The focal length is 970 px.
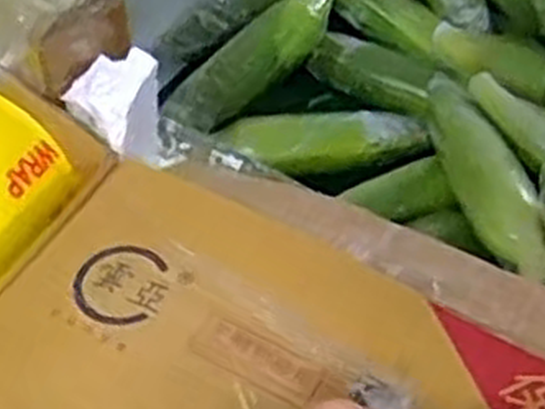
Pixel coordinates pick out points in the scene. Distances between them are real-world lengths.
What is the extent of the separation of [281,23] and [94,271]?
0.496 metres

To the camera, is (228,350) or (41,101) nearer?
(228,350)

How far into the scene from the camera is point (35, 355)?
1.385ft

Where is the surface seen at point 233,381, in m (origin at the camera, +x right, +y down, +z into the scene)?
(-0.016, 0.076, 0.410)

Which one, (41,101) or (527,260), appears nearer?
(41,101)

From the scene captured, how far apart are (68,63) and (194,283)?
0.444 feet

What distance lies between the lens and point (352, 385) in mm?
409

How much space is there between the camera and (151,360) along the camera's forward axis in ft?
1.367

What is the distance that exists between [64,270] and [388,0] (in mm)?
589

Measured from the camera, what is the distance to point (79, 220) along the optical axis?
46.7 centimetres

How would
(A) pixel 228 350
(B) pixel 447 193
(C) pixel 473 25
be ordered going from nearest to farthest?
(A) pixel 228 350
(B) pixel 447 193
(C) pixel 473 25

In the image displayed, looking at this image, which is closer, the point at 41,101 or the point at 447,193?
the point at 41,101

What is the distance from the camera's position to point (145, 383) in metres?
0.409

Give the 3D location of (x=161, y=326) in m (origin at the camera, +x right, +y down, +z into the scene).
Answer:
(-0.049, 0.054, 0.428)

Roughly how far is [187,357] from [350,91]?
21.87 inches

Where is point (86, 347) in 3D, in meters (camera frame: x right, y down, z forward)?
(-0.081, 0.062, 0.423)

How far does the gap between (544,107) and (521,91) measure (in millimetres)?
38

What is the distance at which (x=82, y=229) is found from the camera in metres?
0.463

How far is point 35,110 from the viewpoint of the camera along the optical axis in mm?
506

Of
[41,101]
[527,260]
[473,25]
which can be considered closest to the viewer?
[41,101]

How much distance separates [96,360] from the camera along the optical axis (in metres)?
0.418

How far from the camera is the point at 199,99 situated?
862 millimetres

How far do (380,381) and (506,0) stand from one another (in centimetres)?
58.9
